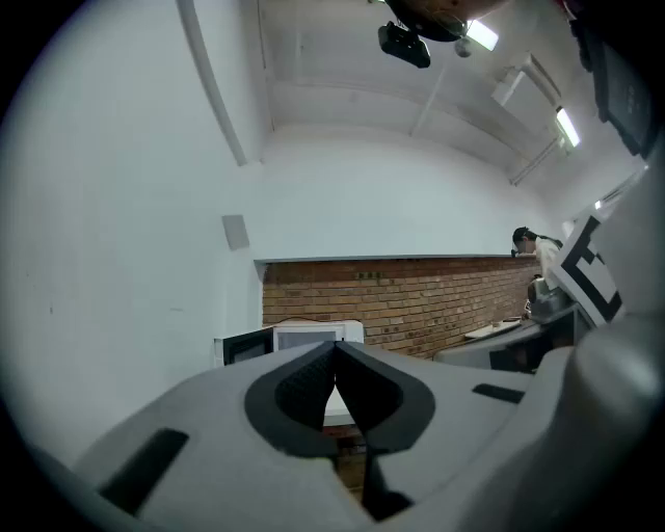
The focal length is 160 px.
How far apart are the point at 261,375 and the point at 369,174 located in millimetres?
1467

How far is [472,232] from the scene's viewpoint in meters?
1.140

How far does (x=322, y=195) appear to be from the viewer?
1122 millimetres

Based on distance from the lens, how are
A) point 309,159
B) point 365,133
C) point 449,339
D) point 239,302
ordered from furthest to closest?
1. point 365,133
2. point 309,159
3. point 449,339
4. point 239,302

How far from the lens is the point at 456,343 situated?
1.025 meters

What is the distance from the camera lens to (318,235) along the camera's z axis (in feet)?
3.416

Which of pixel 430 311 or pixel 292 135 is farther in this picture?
pixel 292 135

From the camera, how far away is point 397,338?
1036 mm

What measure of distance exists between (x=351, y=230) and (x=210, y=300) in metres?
0.968

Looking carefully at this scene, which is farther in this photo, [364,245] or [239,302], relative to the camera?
[364,245]

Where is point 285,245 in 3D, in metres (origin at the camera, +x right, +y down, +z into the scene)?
(-0.311, -0.136, 1.011)

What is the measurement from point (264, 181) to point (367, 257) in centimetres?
103.0

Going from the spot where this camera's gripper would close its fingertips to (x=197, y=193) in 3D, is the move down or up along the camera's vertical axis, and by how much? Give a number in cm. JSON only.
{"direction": "up", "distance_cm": 42.3}

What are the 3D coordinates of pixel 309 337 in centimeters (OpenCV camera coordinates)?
(-10.9, 33.7, 70.0)

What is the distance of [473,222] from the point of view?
1.164 m

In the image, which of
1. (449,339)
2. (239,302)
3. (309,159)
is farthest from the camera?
(309,159)

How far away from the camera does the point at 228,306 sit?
0.843 m

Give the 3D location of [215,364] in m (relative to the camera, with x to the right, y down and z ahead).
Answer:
(-0.311, 0.263, 0.321)

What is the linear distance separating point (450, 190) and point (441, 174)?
0.224 metres

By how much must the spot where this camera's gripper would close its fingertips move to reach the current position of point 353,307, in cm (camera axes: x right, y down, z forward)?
(14.6, 23.9, 98.0)

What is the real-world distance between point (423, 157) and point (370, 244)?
1.295 meters

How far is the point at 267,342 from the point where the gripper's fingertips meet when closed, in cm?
64.9

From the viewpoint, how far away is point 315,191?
1129 mm

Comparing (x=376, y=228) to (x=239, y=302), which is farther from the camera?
(x=376, y=228)

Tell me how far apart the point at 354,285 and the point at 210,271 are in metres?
0.929

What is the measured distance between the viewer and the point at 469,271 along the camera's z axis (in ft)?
3.984

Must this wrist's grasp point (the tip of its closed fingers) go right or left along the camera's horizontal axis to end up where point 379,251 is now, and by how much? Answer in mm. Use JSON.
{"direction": "right", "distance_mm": 317}
